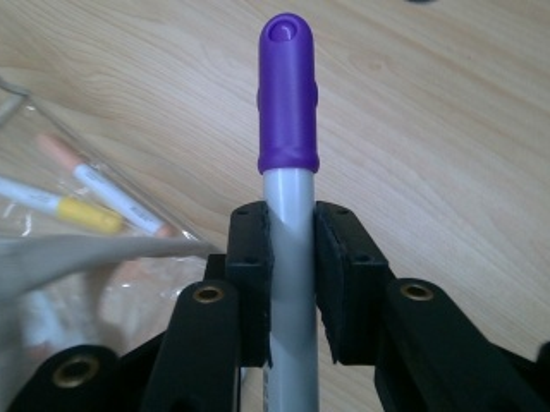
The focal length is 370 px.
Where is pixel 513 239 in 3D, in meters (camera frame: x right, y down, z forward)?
(0.169, 0.024, 0.273)

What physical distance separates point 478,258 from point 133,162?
26.5cm

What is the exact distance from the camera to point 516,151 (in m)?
0.29

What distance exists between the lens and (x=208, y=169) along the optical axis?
287mm

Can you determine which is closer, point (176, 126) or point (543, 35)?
point (176, 126)

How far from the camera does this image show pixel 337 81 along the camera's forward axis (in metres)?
0.31

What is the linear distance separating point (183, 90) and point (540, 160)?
0.929 feet

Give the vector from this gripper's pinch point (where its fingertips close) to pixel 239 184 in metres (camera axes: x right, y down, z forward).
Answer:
(-0.030, -0.023, 0.171)

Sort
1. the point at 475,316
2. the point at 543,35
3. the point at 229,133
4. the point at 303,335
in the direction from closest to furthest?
the point at 303,335, the point at 475,316, the point at 229,133, the point at 543,35

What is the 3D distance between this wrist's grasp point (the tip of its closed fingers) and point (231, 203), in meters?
0.17

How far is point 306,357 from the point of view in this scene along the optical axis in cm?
8.9

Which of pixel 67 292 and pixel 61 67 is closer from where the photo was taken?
pixel 67 292

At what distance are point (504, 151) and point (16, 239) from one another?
373 mm

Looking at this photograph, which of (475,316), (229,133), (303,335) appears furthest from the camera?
(229,133)

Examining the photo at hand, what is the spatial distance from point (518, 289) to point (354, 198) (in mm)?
126

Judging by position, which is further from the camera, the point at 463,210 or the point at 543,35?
the point at 543,35

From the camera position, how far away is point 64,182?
0.930 feet

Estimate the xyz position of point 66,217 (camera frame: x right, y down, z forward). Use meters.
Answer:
(-0.159, 0.008, 0.275)

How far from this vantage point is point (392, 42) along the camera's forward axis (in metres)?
0.32

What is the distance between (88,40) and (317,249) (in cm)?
32.6

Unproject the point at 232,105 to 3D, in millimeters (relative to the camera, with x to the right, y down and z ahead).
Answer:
(-34, -82, 302)

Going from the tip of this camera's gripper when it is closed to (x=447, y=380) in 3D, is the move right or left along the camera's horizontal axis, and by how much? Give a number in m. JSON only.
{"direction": "right", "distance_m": 0.020}

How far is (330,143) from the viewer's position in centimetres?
29.3

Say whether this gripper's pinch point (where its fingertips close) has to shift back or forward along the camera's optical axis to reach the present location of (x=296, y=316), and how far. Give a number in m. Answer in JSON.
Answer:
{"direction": "back", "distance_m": 0.024}

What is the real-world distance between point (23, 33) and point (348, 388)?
39.5cm

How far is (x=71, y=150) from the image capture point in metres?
0.29

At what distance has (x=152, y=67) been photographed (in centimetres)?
31.1
